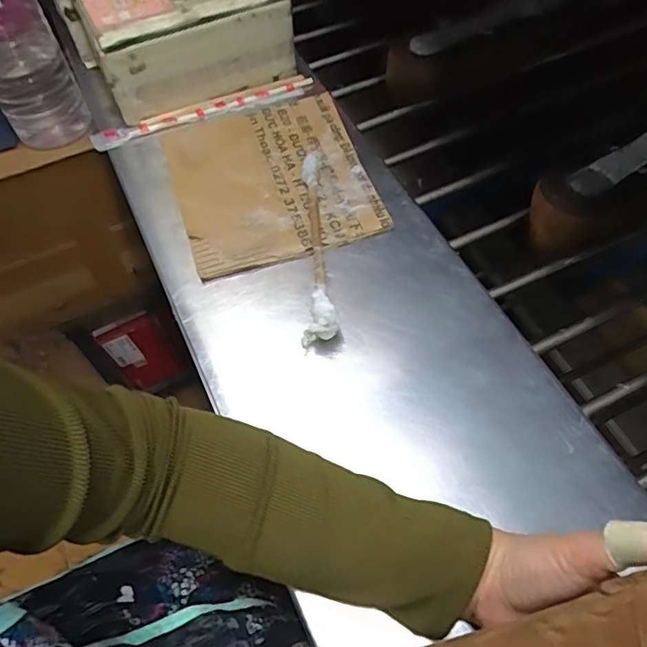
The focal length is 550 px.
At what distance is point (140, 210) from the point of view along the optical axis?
1.602 feet

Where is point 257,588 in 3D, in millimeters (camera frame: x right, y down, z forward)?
(-48, 191, 394)

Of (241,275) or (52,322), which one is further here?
(52,322)

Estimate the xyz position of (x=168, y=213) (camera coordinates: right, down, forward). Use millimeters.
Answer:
(-140, -99, 495)

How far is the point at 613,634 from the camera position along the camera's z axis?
0.21 meters

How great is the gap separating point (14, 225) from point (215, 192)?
1.193ft

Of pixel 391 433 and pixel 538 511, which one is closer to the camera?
pixel 538 511

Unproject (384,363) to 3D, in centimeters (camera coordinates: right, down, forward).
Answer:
(4.7, 3.1, 41.8)

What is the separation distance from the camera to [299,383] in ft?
1.38

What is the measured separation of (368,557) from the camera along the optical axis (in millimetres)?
305

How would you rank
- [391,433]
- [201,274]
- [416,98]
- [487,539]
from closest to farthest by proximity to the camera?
[487,539] → [391,433] → [201,274] → [416,98]

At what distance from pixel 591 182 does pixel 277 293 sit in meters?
0.30

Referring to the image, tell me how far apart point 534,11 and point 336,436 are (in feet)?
1.71

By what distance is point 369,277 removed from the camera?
0.46 meters

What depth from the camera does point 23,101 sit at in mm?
641

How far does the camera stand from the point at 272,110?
1.886 feet

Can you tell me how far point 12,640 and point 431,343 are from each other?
1.045ft

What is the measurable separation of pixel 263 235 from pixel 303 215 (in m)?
0.04

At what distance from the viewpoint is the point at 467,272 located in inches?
18.09

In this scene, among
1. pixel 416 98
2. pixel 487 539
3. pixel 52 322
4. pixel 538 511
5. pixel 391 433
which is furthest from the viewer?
pixel 52 322

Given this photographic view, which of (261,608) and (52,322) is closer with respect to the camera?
(261,608)

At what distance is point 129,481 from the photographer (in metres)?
0.29

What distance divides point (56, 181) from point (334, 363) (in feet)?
1.56
